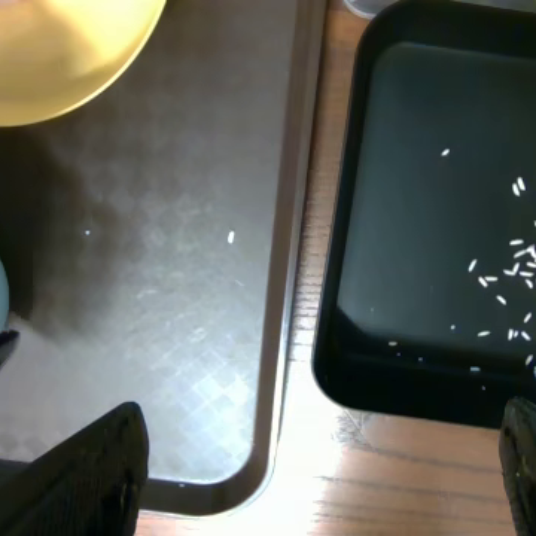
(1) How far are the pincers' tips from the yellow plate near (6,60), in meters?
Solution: 0.251
